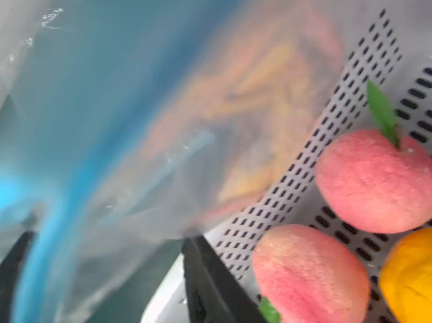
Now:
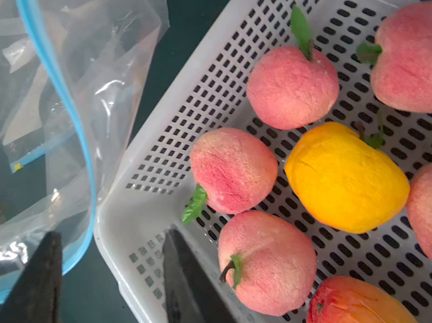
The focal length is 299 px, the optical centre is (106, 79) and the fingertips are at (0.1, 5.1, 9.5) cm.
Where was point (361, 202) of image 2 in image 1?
out of view
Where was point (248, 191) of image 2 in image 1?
[339, 322]
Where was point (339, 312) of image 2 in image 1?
out of view
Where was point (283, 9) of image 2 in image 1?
[355, 84]
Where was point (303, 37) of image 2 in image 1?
[386, 120]
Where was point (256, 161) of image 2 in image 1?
[344, 278]
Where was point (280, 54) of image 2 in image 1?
[361, 142]
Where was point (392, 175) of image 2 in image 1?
out of view
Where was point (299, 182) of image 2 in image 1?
[410, 316]
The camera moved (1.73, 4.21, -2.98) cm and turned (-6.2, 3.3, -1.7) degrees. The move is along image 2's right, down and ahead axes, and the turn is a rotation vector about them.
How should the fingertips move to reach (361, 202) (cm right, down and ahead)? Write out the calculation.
Match in image 1: out of view, so can't triangulate
Depth by eye ≈ 20.2 cm
Right of the camera ≈ 17.2 cm
Down from the camera ≈ 7.8 cm
From the fingertips = (right, down, depth) - fingertips = (17.2, 7.8, 20.2) - (0.1, 5.1, 9.5) = (17.1, 2.7, 10.7) cm
Between the fingers? no
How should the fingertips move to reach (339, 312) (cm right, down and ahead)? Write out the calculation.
Match in image 1: out of view, so can't triangulate
Depth by eye ≈ 20.5 cm
Right of the camera ≈ 16.0 cm
Down from the camera ≈ 15.0 cm
From the fingertips = (right, down, depth) - fingertips = (16.0, 15.0, 20.5) - (0.1, 5.1, 9.5) = (15.9, 9.9, 11.0) cm
Between the fingers? no
